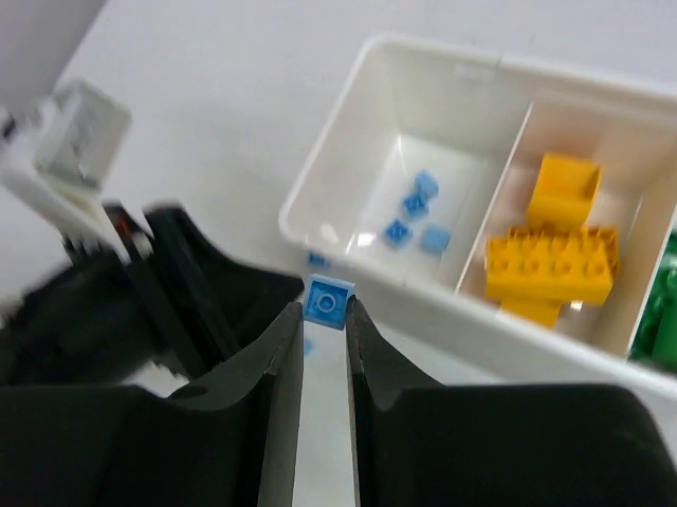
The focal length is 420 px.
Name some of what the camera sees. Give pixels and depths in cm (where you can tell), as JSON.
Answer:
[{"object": "white tray", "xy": [424, 297]}, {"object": "tiny light blue brick", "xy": [327, 300], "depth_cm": 14.6}]

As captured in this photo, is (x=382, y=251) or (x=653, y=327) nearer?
(x=653, y=327)

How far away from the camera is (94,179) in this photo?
178 millimetres

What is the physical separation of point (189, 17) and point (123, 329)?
1.223 ft

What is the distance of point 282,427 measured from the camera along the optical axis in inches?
3.29

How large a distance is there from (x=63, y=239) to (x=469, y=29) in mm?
333

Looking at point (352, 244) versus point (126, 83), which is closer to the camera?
point (352, 244)

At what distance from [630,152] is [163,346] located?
0.930 feet

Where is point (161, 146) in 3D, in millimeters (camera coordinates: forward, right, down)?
(392, -169, -104)

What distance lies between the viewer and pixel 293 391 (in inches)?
3.96

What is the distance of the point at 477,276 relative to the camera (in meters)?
0.284

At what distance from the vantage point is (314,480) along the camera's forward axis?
0.928 feet

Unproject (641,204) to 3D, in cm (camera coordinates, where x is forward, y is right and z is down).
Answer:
(26.9, 19.6, -3.4)

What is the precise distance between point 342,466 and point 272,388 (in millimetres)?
236

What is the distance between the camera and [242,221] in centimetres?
34.9

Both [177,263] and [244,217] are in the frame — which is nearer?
[177,263]

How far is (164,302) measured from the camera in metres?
0.195

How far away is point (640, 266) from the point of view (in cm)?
22.3
